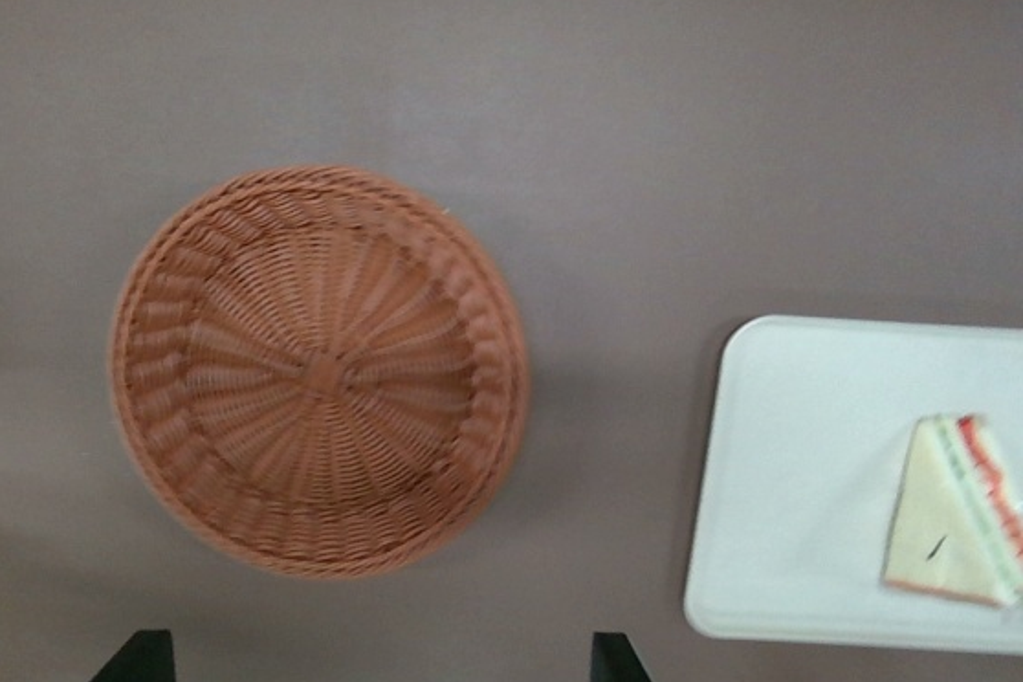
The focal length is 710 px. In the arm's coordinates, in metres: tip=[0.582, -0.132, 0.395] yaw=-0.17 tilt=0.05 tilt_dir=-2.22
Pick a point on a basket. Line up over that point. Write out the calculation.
Basket: at (319, 378)
Going straight down, the gripper lands at: (434, 376)
Offset right in the image ≈ -0.086 m
Offset up in the image ≈ -0.002 m
Image right, in the arm's axes = (cos(yaw), sin(yaw)) = (cos(-0.17), sin(-0.17)) = (0.986, -0.169)
Image up, in the arm's axes = (-sin(yaw), cos(yaw)) = (0.169, 0.986)
Move = offset right × image right + offset up × image up = -0.086 × (0.986, -0.169) + (-0.002) × (0.169, 0.986) = (-0.085, 0.013) m
New position = tip + move = (0.582, -0.132) + (-0.085, 0.013) = (0.497, -0.119) m
Distance to move = √((-0.085)² + 0.013²) = 0.086 m
Lined up to begin with (within 0.02 m)? 0.086 ≥ 0.02, so no
